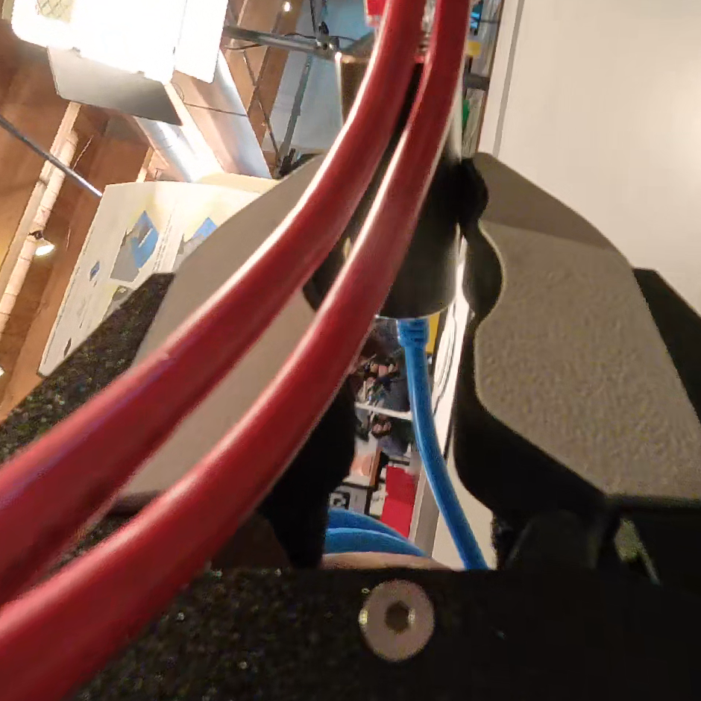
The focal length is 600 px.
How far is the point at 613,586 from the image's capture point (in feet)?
0.185

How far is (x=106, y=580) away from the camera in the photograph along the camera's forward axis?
57 millimetres

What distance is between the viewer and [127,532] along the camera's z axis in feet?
0.195

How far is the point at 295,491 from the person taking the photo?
0.257ft

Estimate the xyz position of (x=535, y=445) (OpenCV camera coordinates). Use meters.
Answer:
(0.021, 0.010, 0.070)

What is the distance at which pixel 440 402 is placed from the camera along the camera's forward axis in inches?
26.11

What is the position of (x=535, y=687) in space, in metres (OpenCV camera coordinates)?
(0.015, 0.025, 0.052)

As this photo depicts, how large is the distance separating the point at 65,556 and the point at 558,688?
0.145ft

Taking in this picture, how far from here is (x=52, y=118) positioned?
11.905 feet

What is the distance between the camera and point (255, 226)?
0.339 feet

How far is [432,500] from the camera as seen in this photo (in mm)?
626

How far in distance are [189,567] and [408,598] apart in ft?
0.065

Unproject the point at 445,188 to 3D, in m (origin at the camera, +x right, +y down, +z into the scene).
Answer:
(0.019, -0.033, 0.113)

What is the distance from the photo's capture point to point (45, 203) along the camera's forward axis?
4162 millimetres
